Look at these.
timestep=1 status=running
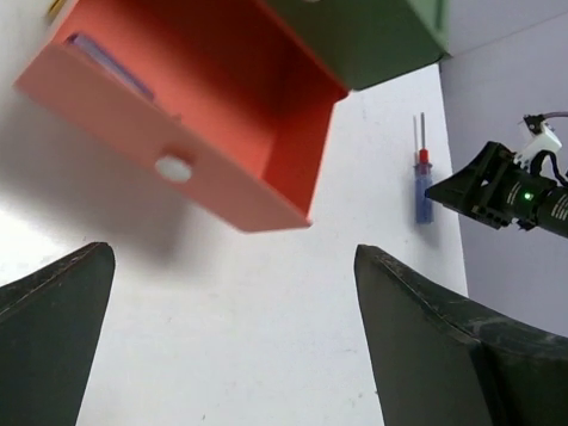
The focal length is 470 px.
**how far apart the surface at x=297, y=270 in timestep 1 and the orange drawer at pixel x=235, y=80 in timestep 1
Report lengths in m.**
0.217 metres

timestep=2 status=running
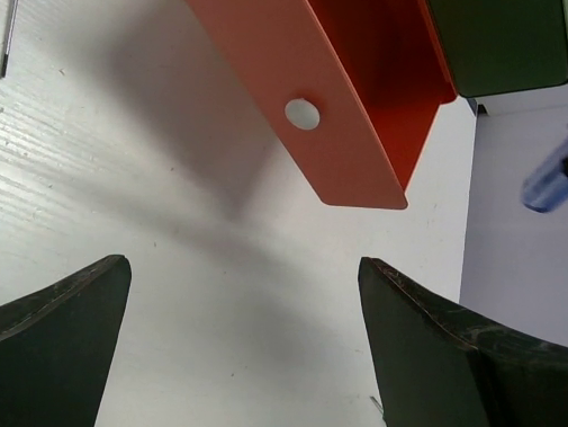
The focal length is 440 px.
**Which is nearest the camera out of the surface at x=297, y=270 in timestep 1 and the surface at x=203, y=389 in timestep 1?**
The surface at x=203, y=389 in timestep 1

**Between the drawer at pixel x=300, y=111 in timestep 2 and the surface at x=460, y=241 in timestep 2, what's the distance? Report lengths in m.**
0.656 metres

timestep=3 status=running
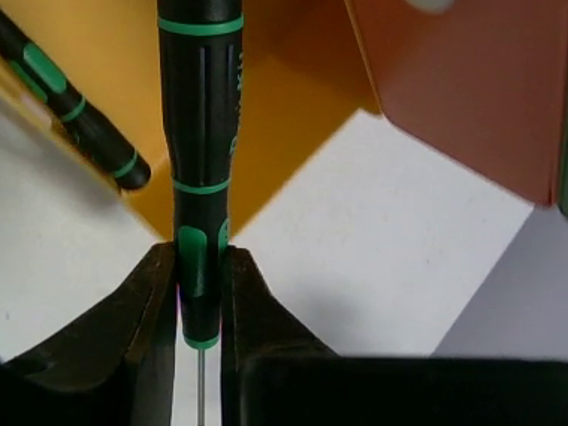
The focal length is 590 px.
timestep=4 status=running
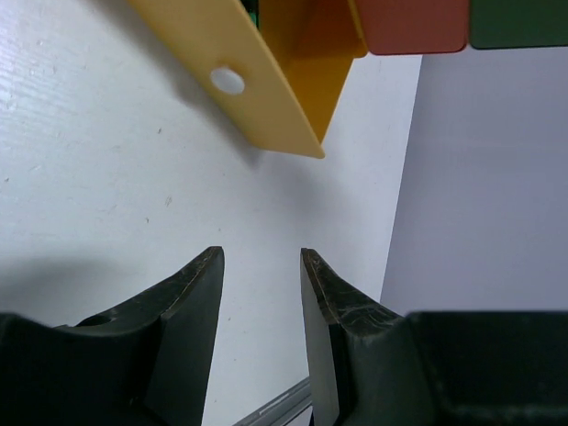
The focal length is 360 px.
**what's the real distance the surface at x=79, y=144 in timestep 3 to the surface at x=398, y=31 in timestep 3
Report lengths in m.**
0.122 metres

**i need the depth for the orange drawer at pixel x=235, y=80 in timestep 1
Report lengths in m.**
0.361 metres

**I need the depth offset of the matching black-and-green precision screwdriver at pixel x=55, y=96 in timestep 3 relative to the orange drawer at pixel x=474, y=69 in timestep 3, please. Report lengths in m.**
0.030 metres

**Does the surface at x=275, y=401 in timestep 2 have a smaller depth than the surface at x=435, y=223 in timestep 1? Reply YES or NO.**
YES

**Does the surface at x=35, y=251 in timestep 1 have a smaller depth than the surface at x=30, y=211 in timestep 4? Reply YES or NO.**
NO

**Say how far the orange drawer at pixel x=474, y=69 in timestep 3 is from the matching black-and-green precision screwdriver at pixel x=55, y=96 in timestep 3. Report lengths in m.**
0.137 metres

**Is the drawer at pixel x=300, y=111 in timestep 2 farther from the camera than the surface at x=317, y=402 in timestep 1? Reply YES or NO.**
NO

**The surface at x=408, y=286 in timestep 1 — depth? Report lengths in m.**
0.107 metres

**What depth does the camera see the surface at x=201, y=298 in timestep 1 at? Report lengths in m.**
0.397 metres

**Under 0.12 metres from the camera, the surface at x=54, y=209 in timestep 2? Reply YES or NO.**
NO

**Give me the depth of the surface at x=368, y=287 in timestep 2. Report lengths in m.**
0.140 metres

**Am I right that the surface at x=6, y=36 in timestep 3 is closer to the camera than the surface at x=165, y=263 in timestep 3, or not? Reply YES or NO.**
NO

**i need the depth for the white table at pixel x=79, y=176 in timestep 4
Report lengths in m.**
0.180 metres

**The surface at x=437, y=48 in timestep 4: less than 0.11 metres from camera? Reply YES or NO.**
NO

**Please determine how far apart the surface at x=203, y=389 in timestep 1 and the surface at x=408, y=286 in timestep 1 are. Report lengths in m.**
0.318 metres

